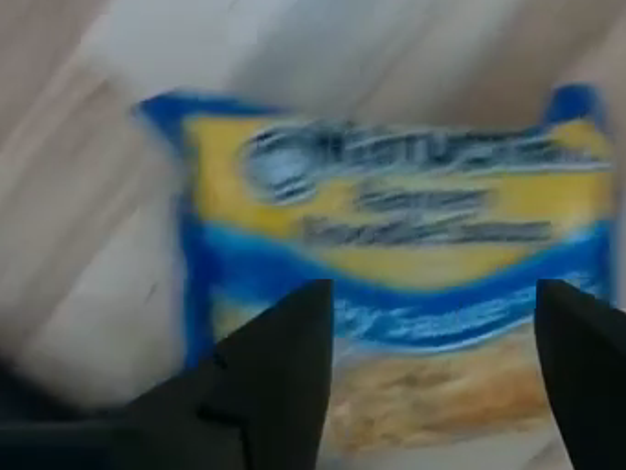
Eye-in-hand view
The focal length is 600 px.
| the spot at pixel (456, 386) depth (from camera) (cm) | 17.2 |
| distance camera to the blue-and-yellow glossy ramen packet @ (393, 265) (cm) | 16.1 |
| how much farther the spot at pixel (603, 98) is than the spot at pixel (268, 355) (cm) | 11.9 |
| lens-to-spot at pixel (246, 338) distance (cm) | 8.2 |
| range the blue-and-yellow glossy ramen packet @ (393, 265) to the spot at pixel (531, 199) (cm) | 4.2 |
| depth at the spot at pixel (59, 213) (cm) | 20.9 |
